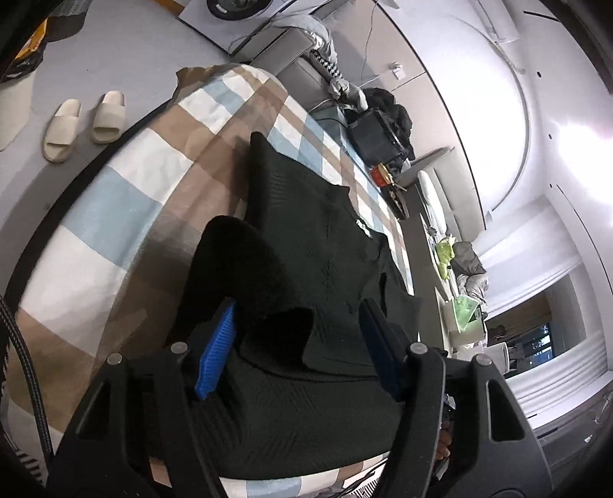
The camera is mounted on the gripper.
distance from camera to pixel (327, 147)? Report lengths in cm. 57 cm
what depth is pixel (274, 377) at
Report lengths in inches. 7 in
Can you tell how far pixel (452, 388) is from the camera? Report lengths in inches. 2 in
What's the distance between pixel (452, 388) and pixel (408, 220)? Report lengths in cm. 135 cm
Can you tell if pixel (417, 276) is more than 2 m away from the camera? nope
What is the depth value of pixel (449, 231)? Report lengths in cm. 322 cm
